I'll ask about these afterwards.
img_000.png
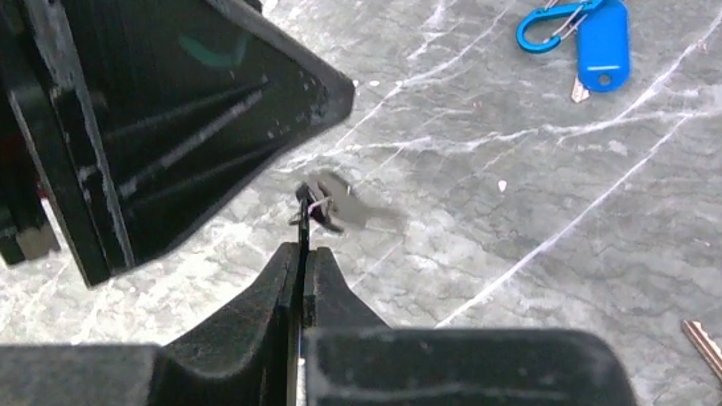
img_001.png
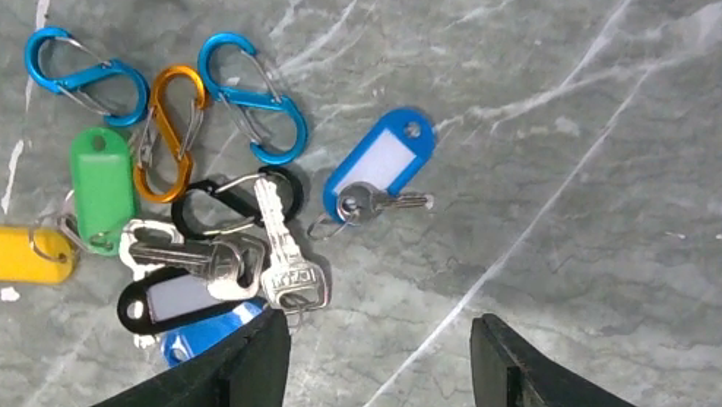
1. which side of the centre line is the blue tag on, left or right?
Left
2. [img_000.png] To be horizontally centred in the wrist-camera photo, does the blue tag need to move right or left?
Left
